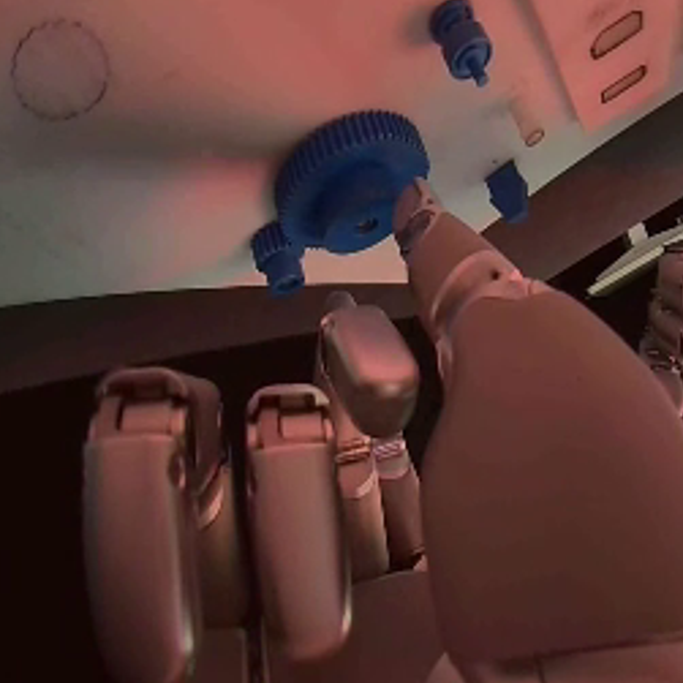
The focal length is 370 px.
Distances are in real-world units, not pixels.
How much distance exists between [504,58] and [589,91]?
0.158ft

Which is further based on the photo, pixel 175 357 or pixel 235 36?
pixel 175 357

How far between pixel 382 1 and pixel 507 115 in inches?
3.31

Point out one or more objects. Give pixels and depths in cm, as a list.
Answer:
- blue gear (355, 183): 12.2 cm

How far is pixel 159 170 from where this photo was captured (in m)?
0.104

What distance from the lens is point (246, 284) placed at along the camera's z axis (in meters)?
0.192

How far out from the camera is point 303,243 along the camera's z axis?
5.83 inches

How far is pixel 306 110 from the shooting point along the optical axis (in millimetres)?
107

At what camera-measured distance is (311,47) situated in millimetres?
87

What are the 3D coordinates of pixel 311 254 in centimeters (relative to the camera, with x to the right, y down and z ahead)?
(-1.6, -3.6, 19.3)

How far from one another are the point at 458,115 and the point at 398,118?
29 millimetres

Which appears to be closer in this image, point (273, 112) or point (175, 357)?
point (273, 112)

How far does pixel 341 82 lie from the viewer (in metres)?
0.101

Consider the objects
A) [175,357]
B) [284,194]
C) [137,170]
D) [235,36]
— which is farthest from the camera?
[175,357]

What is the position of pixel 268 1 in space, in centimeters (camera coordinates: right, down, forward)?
(-2.0, -6.1, 7.2)

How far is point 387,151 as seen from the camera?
0.119m

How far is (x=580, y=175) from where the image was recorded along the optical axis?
0.708 feet

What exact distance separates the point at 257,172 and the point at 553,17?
10.4 cm
